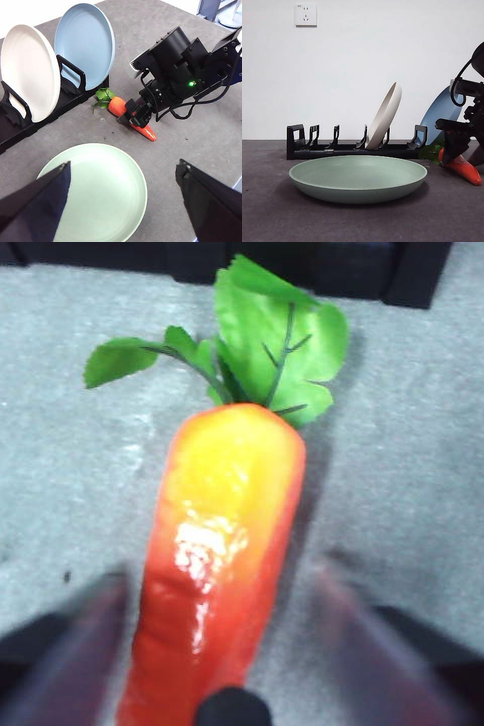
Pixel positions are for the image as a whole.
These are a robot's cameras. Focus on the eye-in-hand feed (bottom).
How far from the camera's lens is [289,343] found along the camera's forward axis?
134 millimetres

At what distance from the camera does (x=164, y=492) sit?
12.0cm

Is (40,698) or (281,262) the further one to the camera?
(281,262)

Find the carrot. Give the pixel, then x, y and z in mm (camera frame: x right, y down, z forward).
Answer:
[218,555], at (-6, 18, 110)

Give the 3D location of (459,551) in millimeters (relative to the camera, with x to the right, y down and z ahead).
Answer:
(65, 20, 139)

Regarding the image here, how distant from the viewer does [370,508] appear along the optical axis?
0.478 ft

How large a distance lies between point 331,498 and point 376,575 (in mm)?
27

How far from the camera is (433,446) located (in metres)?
0.150

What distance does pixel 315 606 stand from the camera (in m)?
0.131

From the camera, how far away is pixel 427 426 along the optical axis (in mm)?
152

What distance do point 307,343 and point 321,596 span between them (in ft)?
0.237

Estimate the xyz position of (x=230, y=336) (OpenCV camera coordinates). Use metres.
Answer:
(-0.004, -0.044, 0.137)

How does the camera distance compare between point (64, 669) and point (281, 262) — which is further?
point (281, 262)

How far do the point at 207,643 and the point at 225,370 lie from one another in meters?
0.077

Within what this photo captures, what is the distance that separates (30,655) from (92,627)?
1.9 cm

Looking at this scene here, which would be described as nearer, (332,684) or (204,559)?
(204,559)

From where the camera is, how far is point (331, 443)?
0.154 m

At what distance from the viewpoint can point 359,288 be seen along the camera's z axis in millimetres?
165
